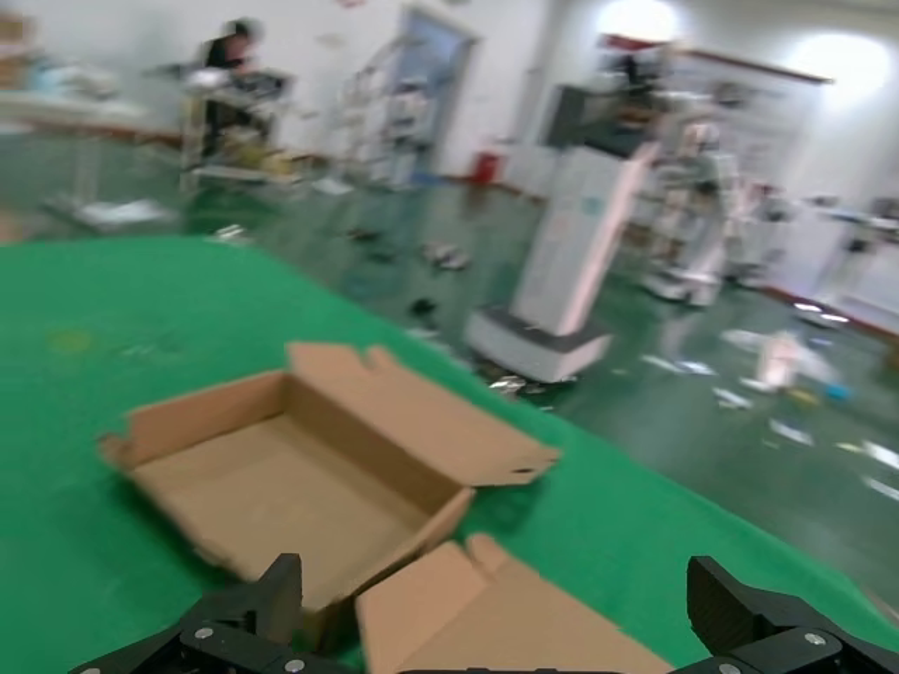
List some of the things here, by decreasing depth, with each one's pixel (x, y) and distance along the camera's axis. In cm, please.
1. red bucket: [486, 169], 660.4 cm
2. white humanoid robot: [408, 127], 618.6 cm
3. whiteboard: [763, 115], 559.4 cm
4. white humanoid robot: [704, 180], 447.2 cm
5. white mobile robot: [547, 333], 267.9 cm
6. open cardboard box: [353, 465], 57.1 cm
7. open cardboard box: [475, 605], 42.9 cm

